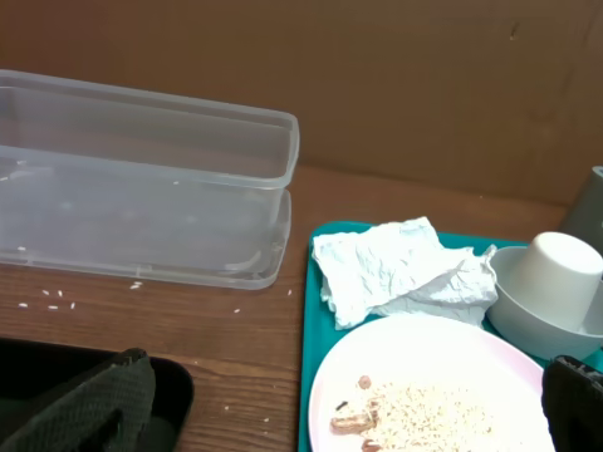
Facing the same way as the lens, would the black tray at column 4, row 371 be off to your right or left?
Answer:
left
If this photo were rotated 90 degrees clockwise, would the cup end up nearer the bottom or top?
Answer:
bottom
